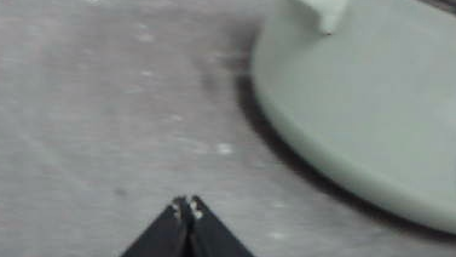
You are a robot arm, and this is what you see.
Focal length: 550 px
<question>Tell me the sideways offset of the pot at (396, 91) relative to the end effector. Give it in mm.</question>
<answer>It's 110 mm to the right.</answer>
<question>Tell me the distance from the camera to the pot at (396, 91). Give it in mm.</question>
<answer>The depth is 289 mm.</answer>
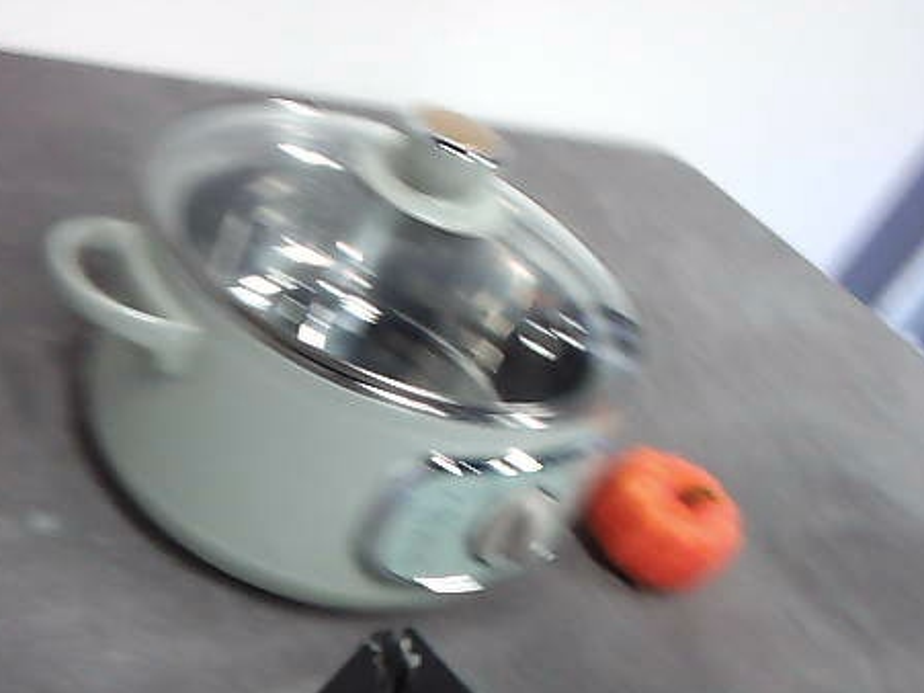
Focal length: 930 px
<question>Tell me the sideways offset of the pot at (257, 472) relative to the end effector. Give it in mm.</question>
<answer>It's 53 mm to the left.</answer>
<question>Tell me the distance from the camera to the pot. Give it in mm.</question>
<answer>The depth is 361 mm.</answer>
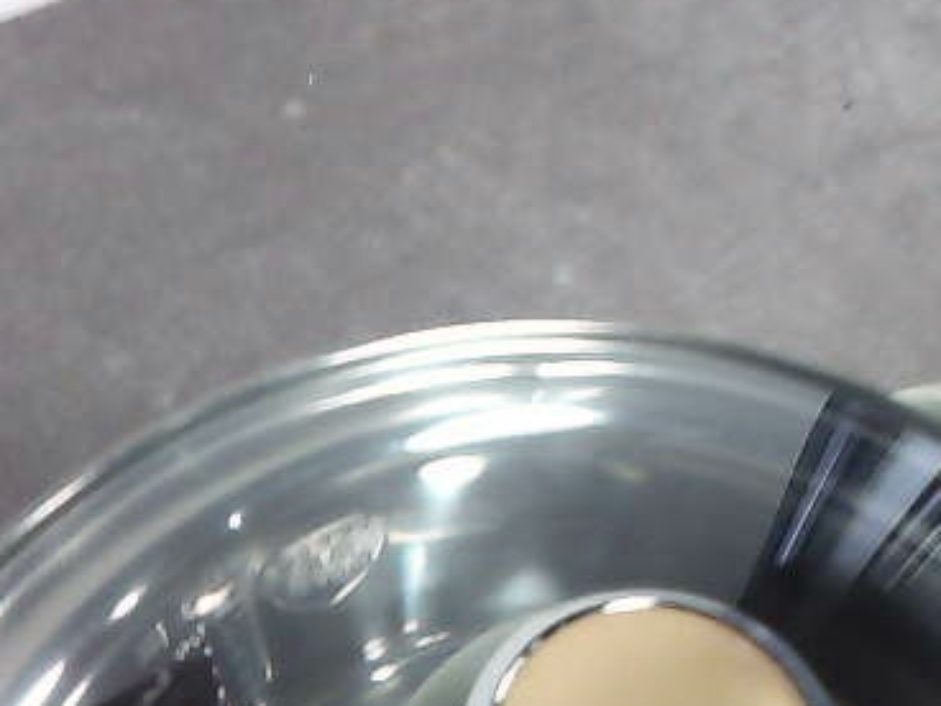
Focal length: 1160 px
<question>Tell me the sideways offset of the lid at (415, 505) relative to the end effector. Give it in mm.</question>
<answer>It's 41 mm to the left.</answer>
<question>Tell me the distance from the camera to the lid at (415, 505). Give it in mm.</question>
<answer>The depth is 242 mm.</answer>
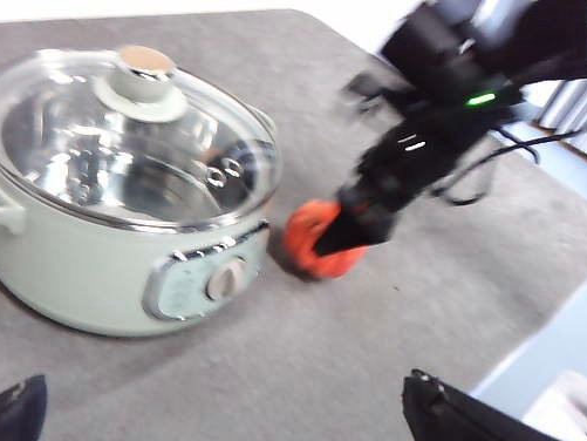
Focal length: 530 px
<question>Tell me the sideways offset of the pot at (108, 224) relative to the end effector. Give it in mm.</question>
<answer>It's 77 mm to the left.</answer>
<question>Tell me the distance from the camera to the pot. Give it in mm.</question>
<answer>The depth is 345 mm.</answer>
